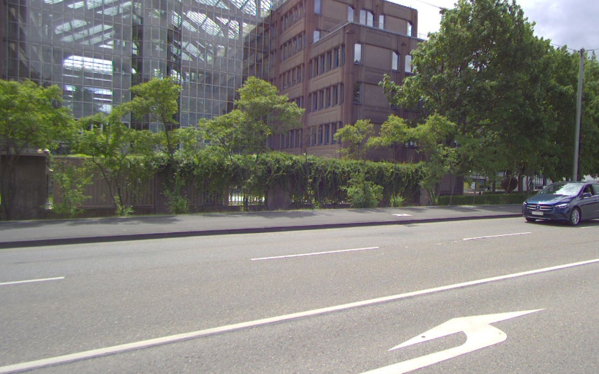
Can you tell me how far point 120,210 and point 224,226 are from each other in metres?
4.94

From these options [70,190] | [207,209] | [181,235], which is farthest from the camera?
[207,209]

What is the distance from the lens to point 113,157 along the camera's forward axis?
593 inches

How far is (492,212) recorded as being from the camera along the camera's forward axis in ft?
53.3

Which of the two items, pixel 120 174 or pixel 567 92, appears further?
pixel 567 92

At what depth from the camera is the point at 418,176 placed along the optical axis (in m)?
21.9

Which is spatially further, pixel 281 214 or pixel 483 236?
pixel 281 214

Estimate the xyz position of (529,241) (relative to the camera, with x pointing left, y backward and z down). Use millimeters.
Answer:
(-5623, -9481, 1284)

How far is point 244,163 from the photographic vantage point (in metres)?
15.3

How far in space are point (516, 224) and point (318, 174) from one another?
758 cm

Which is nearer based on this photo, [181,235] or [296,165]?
[181,235]

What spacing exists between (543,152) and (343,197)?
1872 cm

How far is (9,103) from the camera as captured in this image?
12.1 meters

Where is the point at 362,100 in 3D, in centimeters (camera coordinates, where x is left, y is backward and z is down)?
(-508, -3186, -670)

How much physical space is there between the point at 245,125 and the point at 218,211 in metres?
3.57

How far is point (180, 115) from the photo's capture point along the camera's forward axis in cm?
4882

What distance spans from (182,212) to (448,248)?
860cm

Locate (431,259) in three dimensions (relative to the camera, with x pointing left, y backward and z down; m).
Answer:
(-2.45, -7.29, 1.29)

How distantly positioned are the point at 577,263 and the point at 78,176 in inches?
524

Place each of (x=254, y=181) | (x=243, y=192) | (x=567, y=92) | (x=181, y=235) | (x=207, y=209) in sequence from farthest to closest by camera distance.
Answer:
(x=567, y=92) > (x=254, y=181) > (x=243, y=192) > (x=207, y=209) > (x=181, y=235)

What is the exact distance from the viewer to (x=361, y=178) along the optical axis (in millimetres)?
17757

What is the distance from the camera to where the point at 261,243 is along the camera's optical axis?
29.4 feet

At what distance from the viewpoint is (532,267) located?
6.53m
